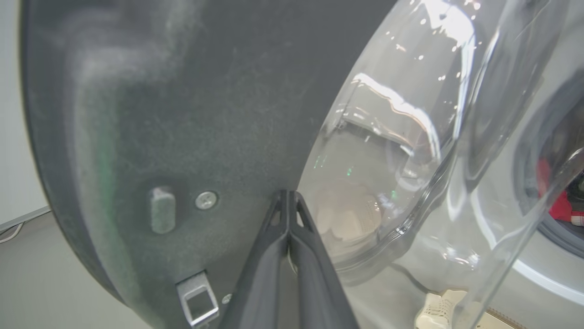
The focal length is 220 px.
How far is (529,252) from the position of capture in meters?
0.375
